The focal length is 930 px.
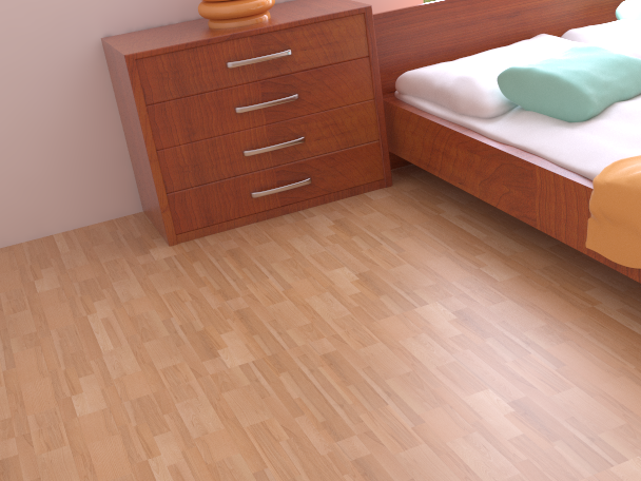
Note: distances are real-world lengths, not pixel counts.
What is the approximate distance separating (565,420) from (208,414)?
79 centimetres

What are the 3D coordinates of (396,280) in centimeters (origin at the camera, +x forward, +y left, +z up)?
(260, -21, -11)

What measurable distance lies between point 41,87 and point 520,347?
1885 millimetres

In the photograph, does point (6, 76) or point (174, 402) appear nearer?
point (174, 402)

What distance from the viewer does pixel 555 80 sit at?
268cm

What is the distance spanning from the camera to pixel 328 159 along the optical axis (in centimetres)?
320

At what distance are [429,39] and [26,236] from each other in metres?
1.58

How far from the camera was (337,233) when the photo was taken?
298cm

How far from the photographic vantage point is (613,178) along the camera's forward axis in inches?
85.9

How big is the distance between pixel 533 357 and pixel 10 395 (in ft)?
4.17

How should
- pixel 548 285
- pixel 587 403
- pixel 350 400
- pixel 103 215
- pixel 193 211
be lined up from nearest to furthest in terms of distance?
pixel 587 403 → pixel 350 400 → pixel 548 285 → pixel 193 211 → pixel 103 215

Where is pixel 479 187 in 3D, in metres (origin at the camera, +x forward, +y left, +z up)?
(2.80, -0.48, 0.16)

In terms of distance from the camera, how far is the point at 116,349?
8.04 ft

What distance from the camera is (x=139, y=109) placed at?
9.55 ft

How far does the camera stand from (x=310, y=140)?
3.15 m

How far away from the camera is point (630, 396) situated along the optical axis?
191cm

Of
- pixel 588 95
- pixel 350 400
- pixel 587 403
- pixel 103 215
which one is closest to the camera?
pixel 587 403

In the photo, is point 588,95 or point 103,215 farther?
point 103,215

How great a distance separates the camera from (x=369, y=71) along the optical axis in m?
3.16

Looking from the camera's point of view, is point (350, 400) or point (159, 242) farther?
point (159, 242)

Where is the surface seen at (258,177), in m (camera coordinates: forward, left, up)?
(3.13, 0.20, 0.21)

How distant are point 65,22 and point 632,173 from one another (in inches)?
75.9

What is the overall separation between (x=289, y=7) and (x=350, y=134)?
0.49m
